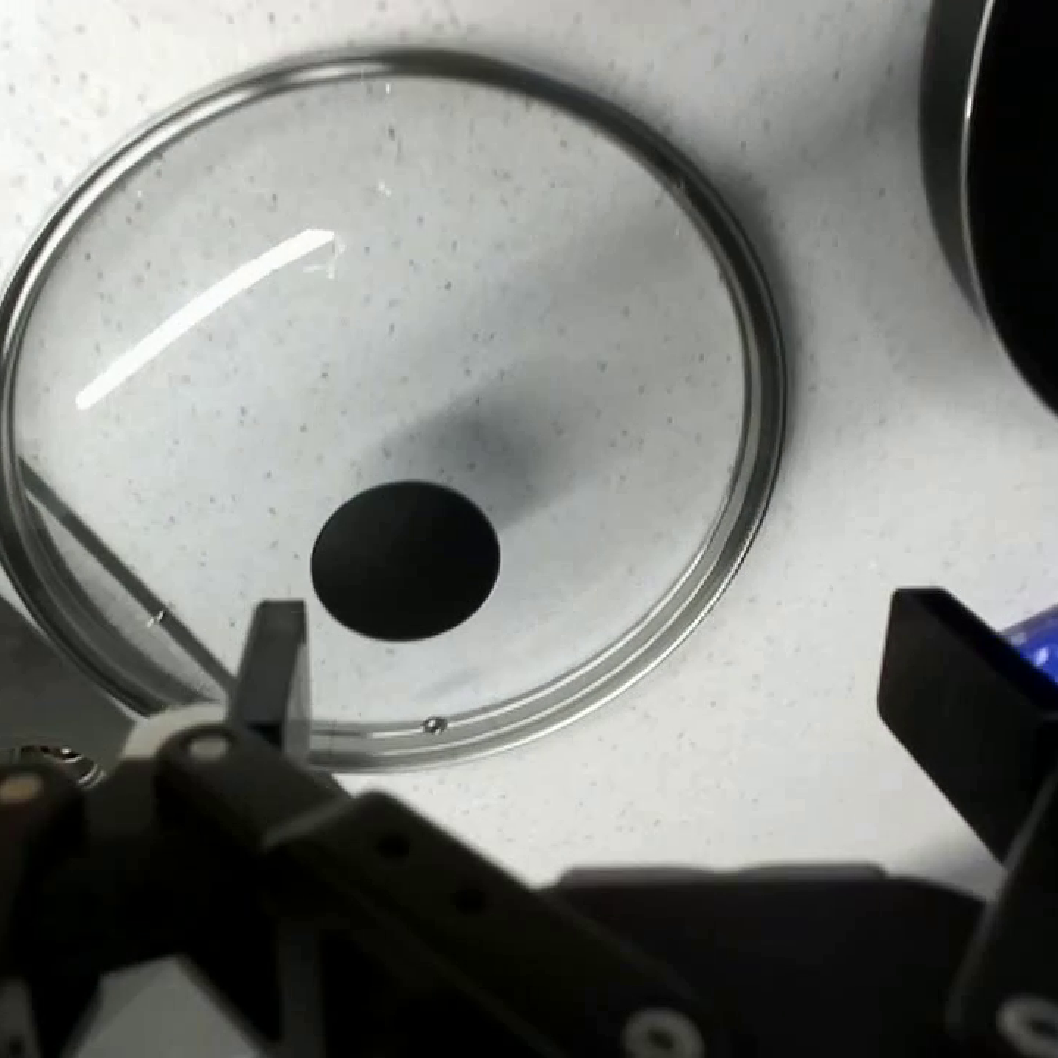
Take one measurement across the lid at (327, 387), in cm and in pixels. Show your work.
True span ≈ 27.4 cm
Edges: (6, 292), (758, 516)
Span in pixels = sqrt((758 - 6)^2 + (516 - 292)^2) = 785 px
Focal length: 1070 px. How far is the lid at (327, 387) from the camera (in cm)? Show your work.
Depth = focal length * true span / span in pixels = 1070 * 27.4 / 785 = 37.3 cm
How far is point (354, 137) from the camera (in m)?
0.324
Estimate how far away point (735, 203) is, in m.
0.345
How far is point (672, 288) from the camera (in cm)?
35.8
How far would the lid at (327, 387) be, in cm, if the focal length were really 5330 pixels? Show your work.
Depth = focal length * true span / span in pixels = 5330 * 27.4 / 785 = 186.0 cm
